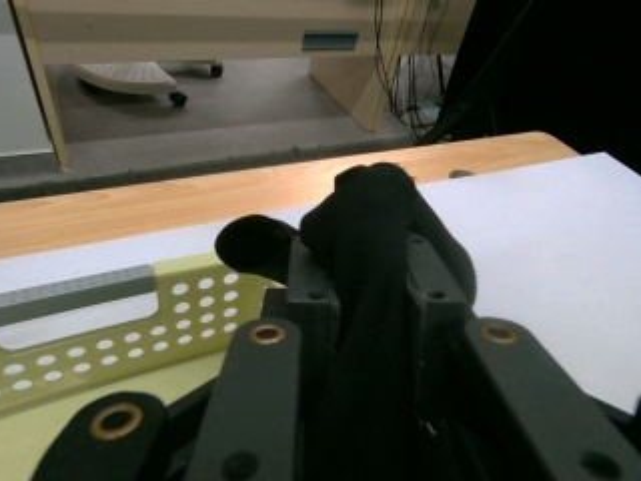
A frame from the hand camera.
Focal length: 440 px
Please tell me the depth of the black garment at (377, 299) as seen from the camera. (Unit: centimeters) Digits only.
8.0
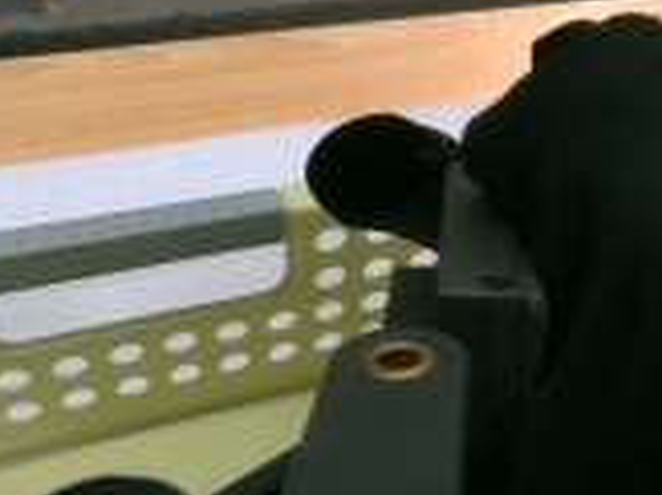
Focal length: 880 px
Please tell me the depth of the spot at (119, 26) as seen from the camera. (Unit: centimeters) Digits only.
141.1
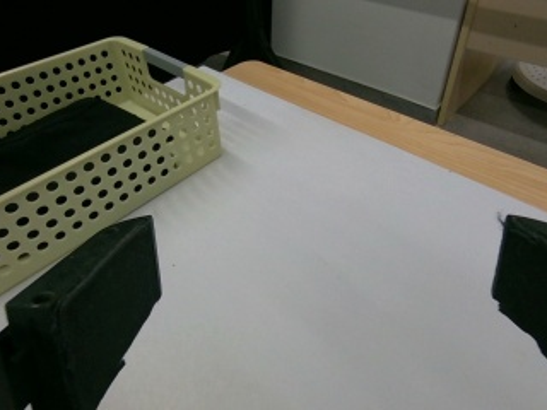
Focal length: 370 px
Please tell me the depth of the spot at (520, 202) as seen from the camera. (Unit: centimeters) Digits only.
33.1
